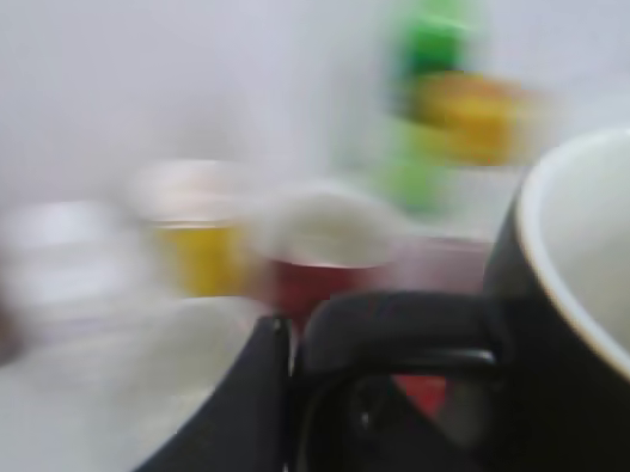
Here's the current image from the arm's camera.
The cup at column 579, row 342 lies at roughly 7 centimetres from the camera.
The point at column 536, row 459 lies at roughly 8 centimetres from the camera.
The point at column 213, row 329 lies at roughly 32 centimetres from the camera.
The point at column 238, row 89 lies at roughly 48 centimetres from the camera.
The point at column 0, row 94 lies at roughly 38 centimetres from the camera.
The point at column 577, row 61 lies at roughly 66 centimetres from the camera.
